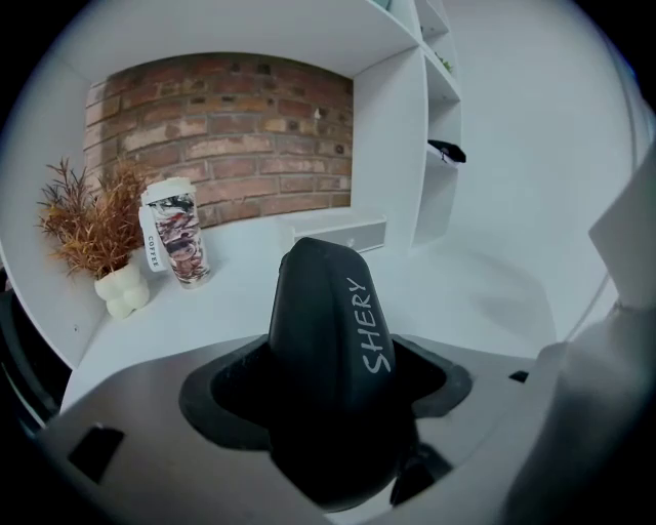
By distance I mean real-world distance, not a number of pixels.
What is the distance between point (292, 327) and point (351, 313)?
3.8 centimetres

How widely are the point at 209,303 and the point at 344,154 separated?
0.578 meters

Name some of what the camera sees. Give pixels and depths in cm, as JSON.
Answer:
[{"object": "black oblong case", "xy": [330, 337], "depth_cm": 8.5}]

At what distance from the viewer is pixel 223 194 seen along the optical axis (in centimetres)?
33.5

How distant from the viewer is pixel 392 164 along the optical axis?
1.039ft

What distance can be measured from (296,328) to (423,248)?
410mm

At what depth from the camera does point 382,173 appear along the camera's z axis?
0.346m

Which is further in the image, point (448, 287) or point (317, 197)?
point (317, 197)

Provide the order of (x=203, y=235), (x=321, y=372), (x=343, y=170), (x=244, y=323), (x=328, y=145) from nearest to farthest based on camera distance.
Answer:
(x=321, y=372) < (x=244, y=323) < (x=203, y=235) < (x=328, y=145) < (x=343, y=170)

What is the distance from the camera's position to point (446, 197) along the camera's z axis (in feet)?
1.419

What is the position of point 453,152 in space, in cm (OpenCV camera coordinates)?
(35.9, -31.8, 32.1)

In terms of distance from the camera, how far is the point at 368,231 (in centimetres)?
34.5

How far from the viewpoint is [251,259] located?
32.0cm

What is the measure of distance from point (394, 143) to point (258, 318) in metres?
0.436

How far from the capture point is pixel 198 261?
8.61 inches

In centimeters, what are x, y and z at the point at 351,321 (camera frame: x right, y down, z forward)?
(1.3, 3.7, 9.0)

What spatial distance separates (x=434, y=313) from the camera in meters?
0.186

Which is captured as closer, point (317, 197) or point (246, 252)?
point (246, 252)
